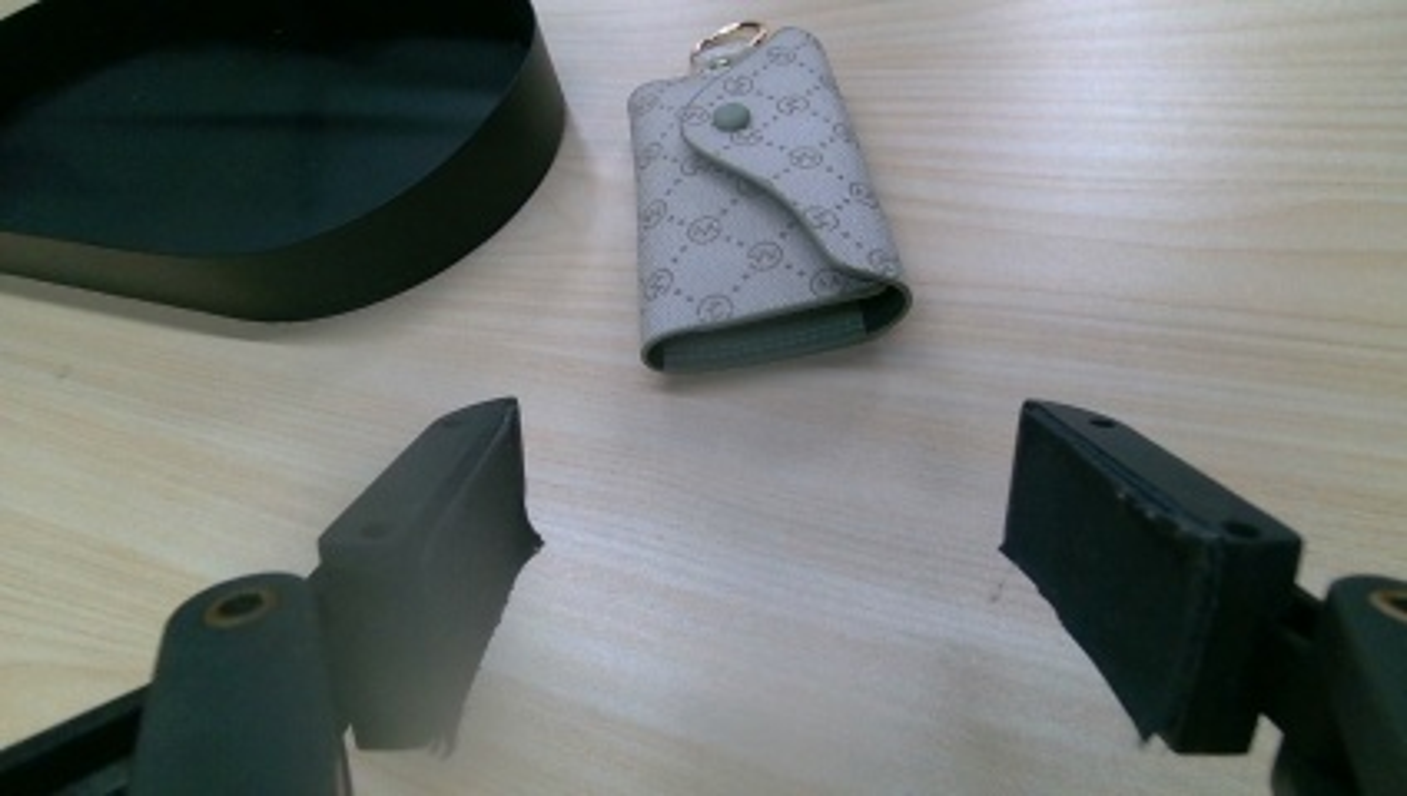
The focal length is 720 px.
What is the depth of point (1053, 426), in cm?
9.0
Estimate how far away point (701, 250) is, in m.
0.178
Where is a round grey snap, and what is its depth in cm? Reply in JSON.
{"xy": [731, 117], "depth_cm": 19.2}
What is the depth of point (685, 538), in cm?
16.0
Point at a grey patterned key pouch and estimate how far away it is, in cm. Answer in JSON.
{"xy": [768, 257], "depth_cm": 17.3}
